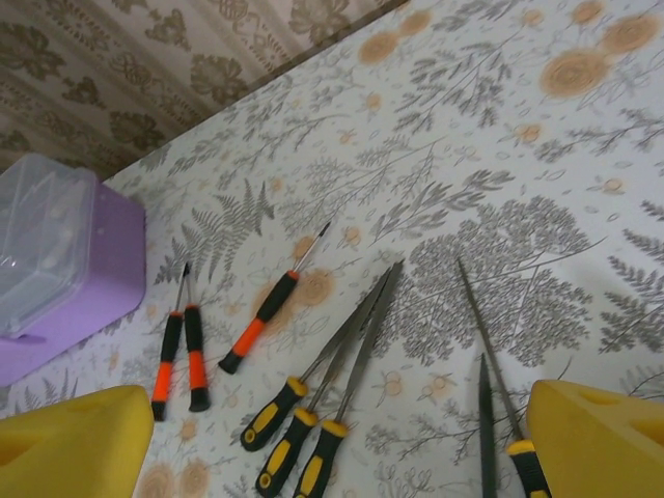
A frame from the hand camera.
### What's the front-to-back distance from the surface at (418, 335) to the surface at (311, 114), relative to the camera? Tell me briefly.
Looks like 13.6 cm.

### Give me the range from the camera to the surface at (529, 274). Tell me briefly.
Approximately 24.6 cm.

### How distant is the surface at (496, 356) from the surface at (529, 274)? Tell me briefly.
Somewhere around 5.4 cm.

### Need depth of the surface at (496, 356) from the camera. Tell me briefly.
Estimated at 23.7 cm.

